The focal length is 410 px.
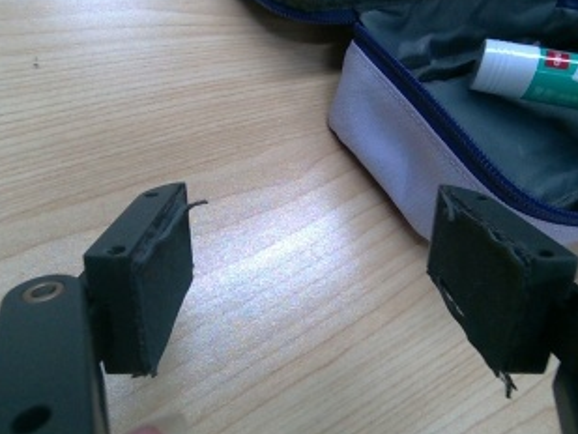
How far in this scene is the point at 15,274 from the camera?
12.0 centimetres

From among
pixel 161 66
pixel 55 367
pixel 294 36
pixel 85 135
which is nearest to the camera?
pixel 55 367

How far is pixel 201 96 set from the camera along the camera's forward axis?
0.175m

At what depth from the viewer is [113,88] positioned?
6.48 inches

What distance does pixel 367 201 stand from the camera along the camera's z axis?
17.0cm

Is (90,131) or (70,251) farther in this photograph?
(90,131)

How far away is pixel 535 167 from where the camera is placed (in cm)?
20.0

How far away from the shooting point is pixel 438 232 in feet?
0.329

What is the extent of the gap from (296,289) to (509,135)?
5.74 inches

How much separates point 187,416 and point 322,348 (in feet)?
0.151

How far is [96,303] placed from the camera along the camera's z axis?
0.072 m

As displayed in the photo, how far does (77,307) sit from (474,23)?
0.810ft

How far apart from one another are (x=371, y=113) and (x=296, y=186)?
4.2 cm

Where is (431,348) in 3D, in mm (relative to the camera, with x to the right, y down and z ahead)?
(50, 47, 144)

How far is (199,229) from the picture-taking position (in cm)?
14.4

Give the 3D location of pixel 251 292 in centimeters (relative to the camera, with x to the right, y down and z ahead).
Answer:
(-1.3, 2.6, 13.7)

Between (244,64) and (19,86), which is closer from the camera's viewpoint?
(19,86)

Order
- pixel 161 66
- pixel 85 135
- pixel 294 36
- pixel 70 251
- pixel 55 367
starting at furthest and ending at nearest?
pixel 294 36, pixel 161 66, pixel 85 135, pixel 70 251, pixel 55 367

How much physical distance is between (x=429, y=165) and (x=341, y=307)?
6.0 centimetres

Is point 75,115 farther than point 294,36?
No

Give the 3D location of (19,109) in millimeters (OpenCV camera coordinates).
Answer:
(-100, -40, 149)

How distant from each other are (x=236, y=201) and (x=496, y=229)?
96 mm

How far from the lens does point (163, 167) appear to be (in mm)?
152
